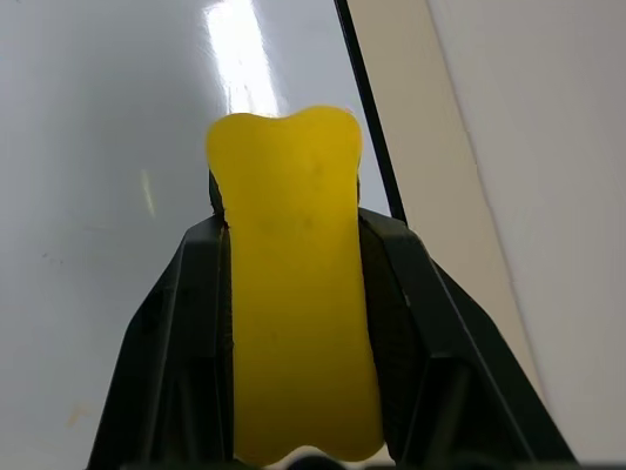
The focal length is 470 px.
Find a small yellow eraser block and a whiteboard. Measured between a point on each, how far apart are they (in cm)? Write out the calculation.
Small yellow eraser block: at (287, 170), depth ≈ 8.9 cm
Whiteboard: at (38, 202), depth ≈ 15.6 cm
Difference in the image plane ≈ 7.8 cm
Depth difference = 15.6 − 8.9 = 6.7 cm
Total distance = √(difference in the image plane² + depth difference²) = √(7.8² + 6.7²) = 10.3 cm
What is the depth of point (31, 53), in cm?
16.1
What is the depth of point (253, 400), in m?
0.076
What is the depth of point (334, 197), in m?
0.087
